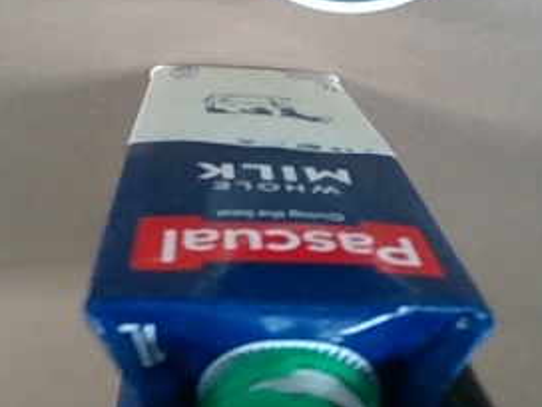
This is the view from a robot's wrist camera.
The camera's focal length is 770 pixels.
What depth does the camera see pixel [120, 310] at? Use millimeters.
Roughly 129 millimeters
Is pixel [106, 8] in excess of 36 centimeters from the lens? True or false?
False
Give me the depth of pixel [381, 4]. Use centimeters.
Roughly 20.7 centimeters
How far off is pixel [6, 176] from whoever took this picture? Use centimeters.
Roughly 31.2 centimeters
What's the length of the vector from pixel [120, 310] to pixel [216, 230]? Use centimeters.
Roughly 3.1 centimeters
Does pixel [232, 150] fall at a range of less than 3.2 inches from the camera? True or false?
False
